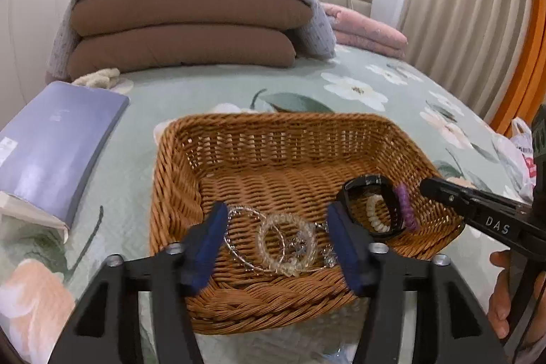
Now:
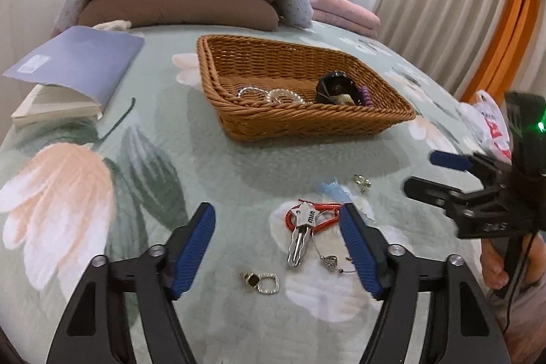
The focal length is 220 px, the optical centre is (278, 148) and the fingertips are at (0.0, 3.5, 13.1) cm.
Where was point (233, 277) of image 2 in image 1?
out of view
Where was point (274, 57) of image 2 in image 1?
[281, 139]
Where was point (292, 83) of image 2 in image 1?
[305, 179]
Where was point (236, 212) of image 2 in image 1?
out of view
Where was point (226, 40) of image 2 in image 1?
[208, 123]
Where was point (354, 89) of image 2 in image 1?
[390, 193]
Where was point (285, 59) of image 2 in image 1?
[296, 140]
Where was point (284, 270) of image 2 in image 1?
out of view
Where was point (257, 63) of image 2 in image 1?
[256, 150]
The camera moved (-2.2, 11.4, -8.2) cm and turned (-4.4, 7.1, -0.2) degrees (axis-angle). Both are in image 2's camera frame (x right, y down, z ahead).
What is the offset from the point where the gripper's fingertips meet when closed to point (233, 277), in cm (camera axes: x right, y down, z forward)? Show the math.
Same point in image 1: out of view, so can't triangulate
Estimated depth ≈ 12.9 cm
Right of the camera ≈ -3.1 cm
Down from the camera ≈ 8.8 cm
From the fingertips = (right, down, depth) - fingertips = (-3.1, 8.8, 12.9) - (0.0, 3.5, 13.1) = (-3.1, 5.3, -0.2) cm
Between the fingers? no
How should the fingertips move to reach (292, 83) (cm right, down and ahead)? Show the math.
Same point in image 1: (305, 179)
Lens distortion: small
Without the rotation = (305, 179) rotated by (4.4, -7.1, 0.2) degrees = (277, 162)
Shift in y = 162 - 83 = 79 px
Pixels from centre = 162 - 148 = 14 px
Depth = (focal length * move down - pixels from centre * move ahead) / shift = (220 * 11.4 - 14 * (-8.2)) / 79 = (2508 - (-114.8)) / 79 = 2622.8 / 79 = 33.2 cm
Right of the camera ≈ 2.2 cm
Down from the camera ≈ -10.0 cm
From the fingertips = (right, down, depth) - fingertips = (2.2, -10.0, 33.2) - (0.0, 3.5, 13.1) = (2.2, -13.5, 20.1) cm
Between the fingers? no
